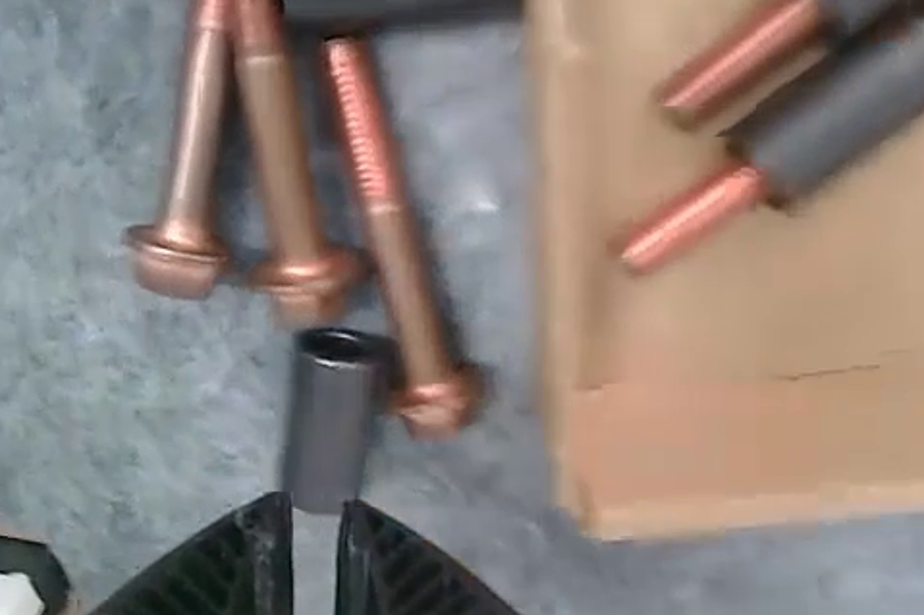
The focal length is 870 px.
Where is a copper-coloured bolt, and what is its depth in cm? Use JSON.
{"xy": [438, 401], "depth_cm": 18.2}
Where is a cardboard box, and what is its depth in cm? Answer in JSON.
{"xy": [776, 378], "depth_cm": 18.8}
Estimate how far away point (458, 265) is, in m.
0.178
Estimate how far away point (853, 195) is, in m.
0.173
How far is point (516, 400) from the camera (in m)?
0.191
